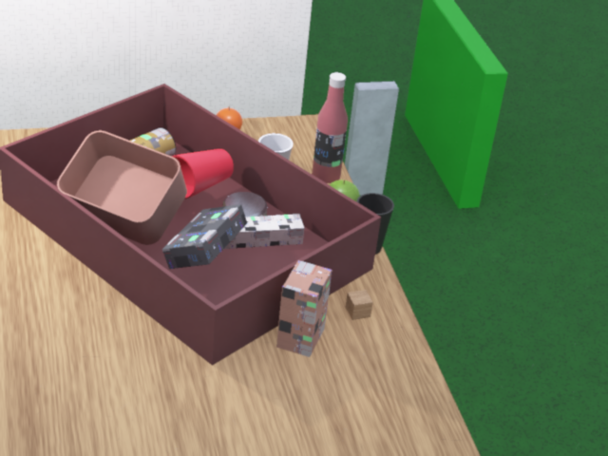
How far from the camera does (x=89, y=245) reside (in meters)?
2.056

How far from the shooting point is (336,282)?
208.6 cm

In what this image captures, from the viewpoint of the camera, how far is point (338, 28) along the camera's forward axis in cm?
498.2

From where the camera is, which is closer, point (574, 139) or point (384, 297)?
point (384, 297)

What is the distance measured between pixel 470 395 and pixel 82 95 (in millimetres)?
1371

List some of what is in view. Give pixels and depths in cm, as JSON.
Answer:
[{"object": "bin", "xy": [125, 185], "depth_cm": 215.7}, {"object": "bottle", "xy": [331, 133], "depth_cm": 230.6}]

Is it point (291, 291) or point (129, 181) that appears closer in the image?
point (291, 291)

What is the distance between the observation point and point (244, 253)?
2.161 meters

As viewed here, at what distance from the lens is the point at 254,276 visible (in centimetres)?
210.7

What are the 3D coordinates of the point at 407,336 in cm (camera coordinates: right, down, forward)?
(17.9, 18.8, 201.7)

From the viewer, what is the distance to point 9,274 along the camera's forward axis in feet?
6.754

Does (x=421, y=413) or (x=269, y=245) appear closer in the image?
(x=421, y=413)

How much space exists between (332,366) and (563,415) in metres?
1.465

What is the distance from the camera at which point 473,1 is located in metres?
5.324

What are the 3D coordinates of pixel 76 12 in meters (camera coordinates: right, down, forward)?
(-0.494, -0.468, 2.529)

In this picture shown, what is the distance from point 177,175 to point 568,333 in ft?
5.908

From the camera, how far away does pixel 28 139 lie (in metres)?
2.194

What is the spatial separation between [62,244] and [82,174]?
0.135 metres
